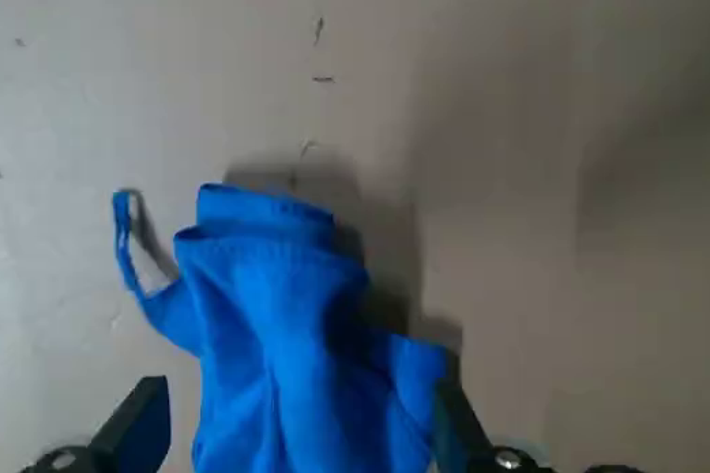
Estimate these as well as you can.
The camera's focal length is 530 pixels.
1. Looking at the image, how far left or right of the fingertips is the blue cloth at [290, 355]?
left 0.8 centimeters
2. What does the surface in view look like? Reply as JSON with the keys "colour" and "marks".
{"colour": "pale greyish beige", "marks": "a few small dark marks"}
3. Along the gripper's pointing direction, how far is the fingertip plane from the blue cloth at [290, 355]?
approximately 4.6 centimeters
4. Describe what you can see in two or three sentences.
A crumpled piece of bright blue fabric, with a thin loop sticking out on its left side, is on a plain pale surface. Dark gripper fingers reach in from the bottom corners, and the right one is touching or very near the fabric. Soft shadows fall across the right side of the view, and there are a few small dark marks on the surface.
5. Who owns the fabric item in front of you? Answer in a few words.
I can't tell from the photo.
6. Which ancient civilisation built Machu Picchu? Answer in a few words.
The Inca.
